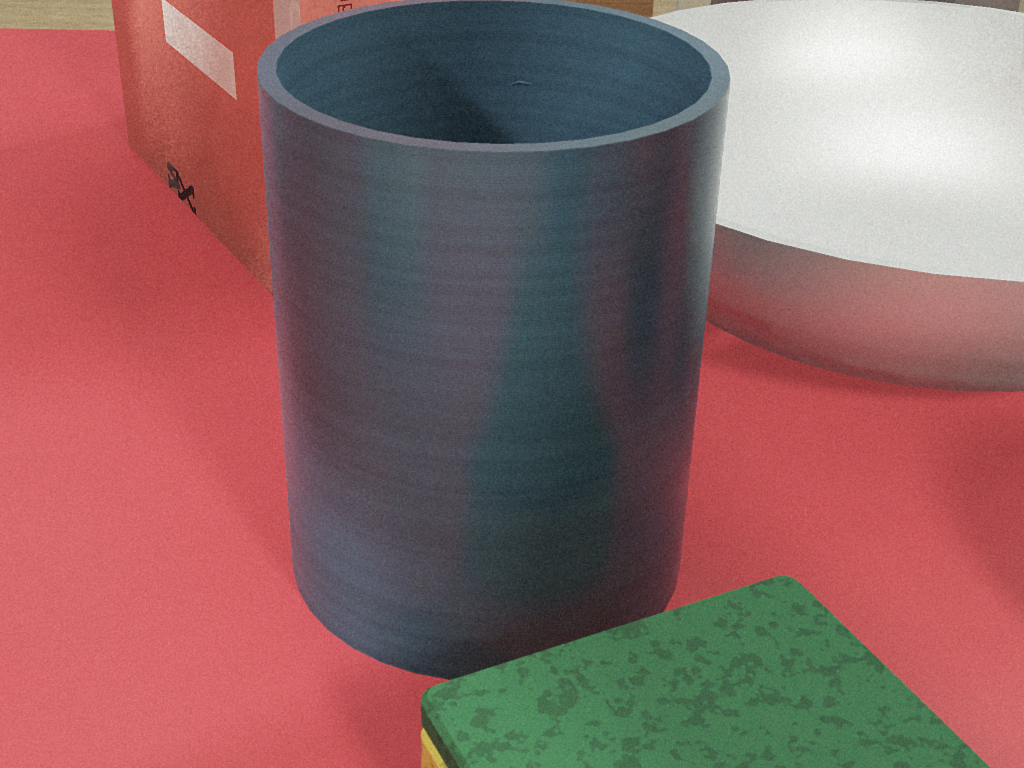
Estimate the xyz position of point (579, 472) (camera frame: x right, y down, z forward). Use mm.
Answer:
(11, 14, 235)

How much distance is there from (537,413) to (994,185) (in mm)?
248

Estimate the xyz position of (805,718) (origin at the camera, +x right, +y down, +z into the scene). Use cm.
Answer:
(4.3, 4.9, 21.1)

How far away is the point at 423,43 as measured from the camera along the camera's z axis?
26.8 cm

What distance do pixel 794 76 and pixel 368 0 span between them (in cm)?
16.9

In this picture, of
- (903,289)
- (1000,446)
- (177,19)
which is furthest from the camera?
(177,19)

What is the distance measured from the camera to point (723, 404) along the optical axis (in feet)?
1.104

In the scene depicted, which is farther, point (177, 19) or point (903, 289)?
point (177, 19)

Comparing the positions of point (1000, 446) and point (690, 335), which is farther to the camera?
point (1000, 446)

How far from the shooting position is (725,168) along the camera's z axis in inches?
16.65

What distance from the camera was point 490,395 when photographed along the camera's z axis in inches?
8.81

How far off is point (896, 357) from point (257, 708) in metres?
0.148

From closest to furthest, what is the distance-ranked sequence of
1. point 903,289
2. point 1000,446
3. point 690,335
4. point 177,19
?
point 690,335
point 903,289
point 1000,446
point 177,19

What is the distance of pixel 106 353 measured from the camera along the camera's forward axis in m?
0.350

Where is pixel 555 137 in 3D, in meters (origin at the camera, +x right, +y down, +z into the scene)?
(0.008, -0.048, 0.278)

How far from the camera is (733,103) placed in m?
0.432

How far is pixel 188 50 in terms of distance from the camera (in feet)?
1.265

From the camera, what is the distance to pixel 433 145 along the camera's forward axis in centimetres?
20.4

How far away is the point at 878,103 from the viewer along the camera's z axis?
17.33 inches

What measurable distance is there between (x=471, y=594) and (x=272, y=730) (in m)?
0.041

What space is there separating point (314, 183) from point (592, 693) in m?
0.087

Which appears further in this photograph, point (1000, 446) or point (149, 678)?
point (1000, 446)

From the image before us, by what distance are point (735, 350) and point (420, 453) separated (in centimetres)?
14.7
